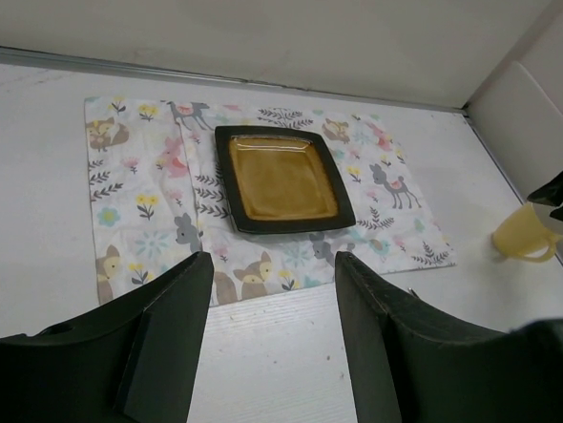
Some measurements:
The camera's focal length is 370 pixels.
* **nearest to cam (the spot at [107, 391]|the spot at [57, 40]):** spot at [107, 391]
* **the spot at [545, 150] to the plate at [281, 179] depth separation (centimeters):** 21.4
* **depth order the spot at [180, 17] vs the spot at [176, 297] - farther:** spot at [180, 17]
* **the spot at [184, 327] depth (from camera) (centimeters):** 11.1
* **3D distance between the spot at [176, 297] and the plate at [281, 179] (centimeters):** 49.6
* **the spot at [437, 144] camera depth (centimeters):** 81.1
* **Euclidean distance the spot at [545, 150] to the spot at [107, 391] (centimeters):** 97.4
